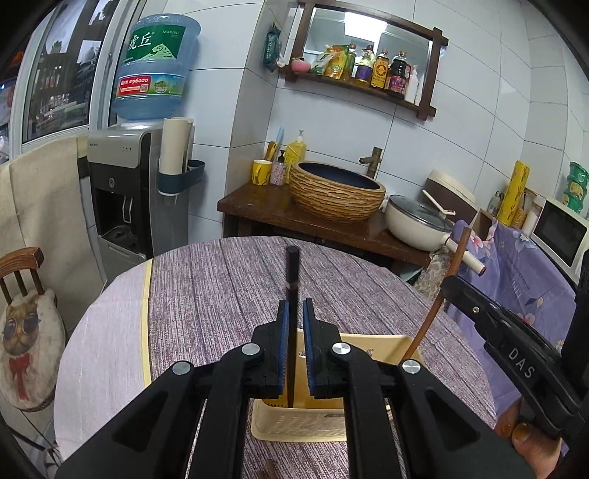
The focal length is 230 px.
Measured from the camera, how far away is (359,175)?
937 millimetres

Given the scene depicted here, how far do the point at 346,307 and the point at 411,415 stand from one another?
0.391 meters

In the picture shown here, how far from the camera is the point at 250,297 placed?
1.294 feet

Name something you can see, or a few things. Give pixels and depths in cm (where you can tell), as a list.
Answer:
- dark chopstick (292,280)
- table (221,280): 41.5 cm

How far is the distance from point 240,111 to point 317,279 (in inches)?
24.80

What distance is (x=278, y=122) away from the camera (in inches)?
38.96

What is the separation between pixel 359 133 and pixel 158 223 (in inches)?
37.27

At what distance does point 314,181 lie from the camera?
2.306ft

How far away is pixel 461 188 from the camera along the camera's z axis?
79.5 centimetres

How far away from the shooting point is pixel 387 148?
3.151ft

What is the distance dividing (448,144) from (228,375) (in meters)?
1.276

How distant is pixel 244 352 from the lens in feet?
0.240

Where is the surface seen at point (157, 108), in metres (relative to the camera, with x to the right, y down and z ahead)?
(-0.432, -0.434, 0.508)

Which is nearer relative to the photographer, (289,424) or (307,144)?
(289,424)

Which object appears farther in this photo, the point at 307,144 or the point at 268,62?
the point at 307,144

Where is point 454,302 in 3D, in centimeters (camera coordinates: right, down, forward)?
(11.5, 4.0, 13.0)

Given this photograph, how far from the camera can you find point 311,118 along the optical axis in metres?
0.958

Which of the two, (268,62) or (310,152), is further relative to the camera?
(310,152)
